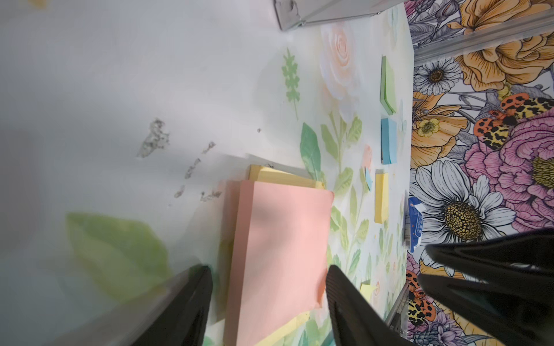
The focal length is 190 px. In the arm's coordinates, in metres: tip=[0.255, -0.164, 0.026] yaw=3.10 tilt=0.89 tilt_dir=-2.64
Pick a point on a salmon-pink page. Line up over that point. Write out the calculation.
Salmon-pink page: pixel (280, 260)
Spot straight below the gripper: (266, 274)
Error right in the picture ≈ 0.010 m
Error up in the picture ≈ 0.003 m
Picture right, in the arm's axes = (cos(yaw), sin(yaw)) = (cos(3.10), sin(3.10)) = (-0.999, 0.042)
Picture up, in the arm's axes = (-sin(yaw), cos(yaw)) = (-0.042, -0.999)
Move = error right * picture right + error up * picture up = 0.010 * (-0.999, 0.042) + 0.003 * (-0.042, -0.999) = (-0.010, -0.003) m
Target = tip + move = (0.255, -0.164) + (-0.010, -0.003) = (0.245, -0.167) m
Distance to move = sqrt((-0.010)^2 + (-0.003)^2) = 0.010 m
Lined up before moving (within 0.02 m)? 0.010 < 0.02, so yes
